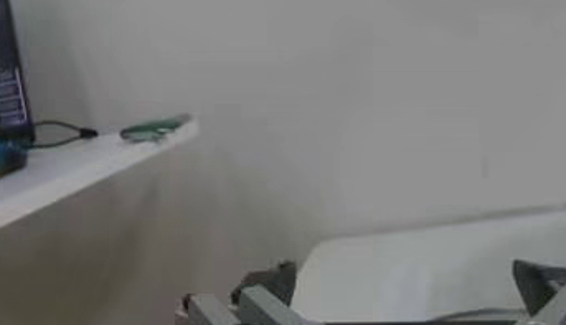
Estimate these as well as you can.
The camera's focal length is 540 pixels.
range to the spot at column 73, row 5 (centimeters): 82
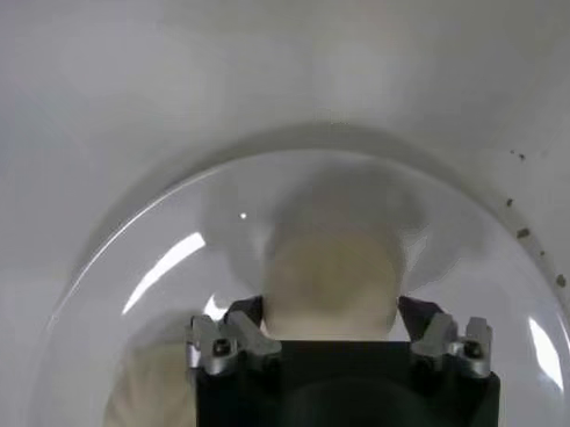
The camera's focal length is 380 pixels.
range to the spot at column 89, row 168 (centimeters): 25
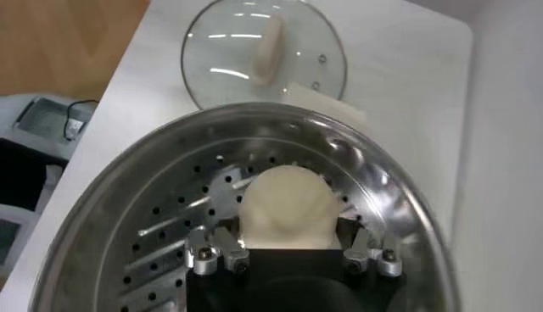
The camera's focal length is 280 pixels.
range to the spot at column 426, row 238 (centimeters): 21
